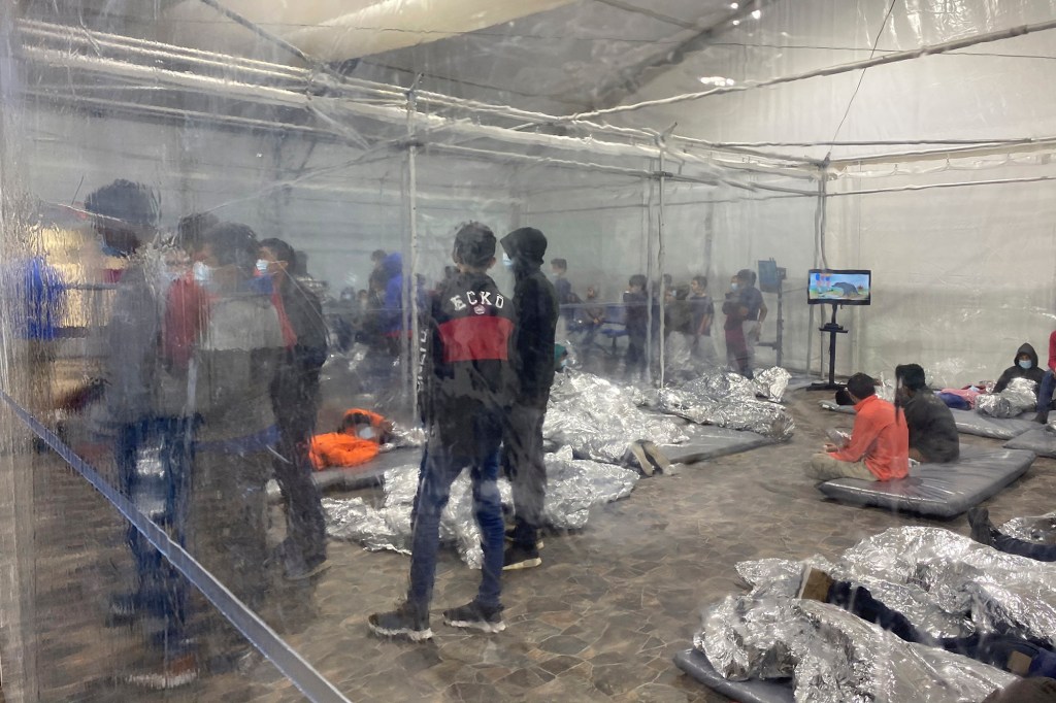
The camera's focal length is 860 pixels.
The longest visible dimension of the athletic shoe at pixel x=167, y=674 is 0.9 ft.
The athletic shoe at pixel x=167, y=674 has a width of 0.3 ft.
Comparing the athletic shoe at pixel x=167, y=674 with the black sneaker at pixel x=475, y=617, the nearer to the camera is the athletic shoe.
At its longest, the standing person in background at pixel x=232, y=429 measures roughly 5.1 ft.
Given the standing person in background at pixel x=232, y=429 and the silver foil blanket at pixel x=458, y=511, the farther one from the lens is the silver foil blanket.
